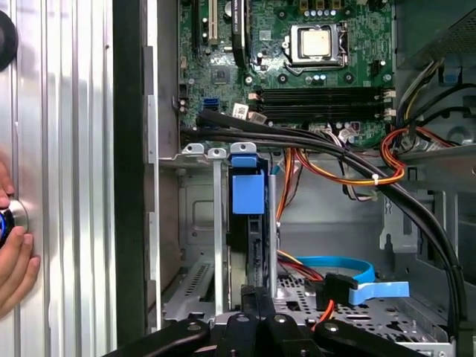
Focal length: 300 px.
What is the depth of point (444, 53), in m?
0.300
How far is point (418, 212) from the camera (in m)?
0.234
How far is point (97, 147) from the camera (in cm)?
36.5
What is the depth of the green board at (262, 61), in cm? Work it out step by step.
Real span ≈ 24.0 cm
Edges: (180, 63), (391, 59)
Apparent span = √((391 − 180)² + (63 − 59)²) = 211 px
Distance from the camera = focal length × real span ÷ apparent span = 300 × 24.0 ÷ 211 = 34.1 cm
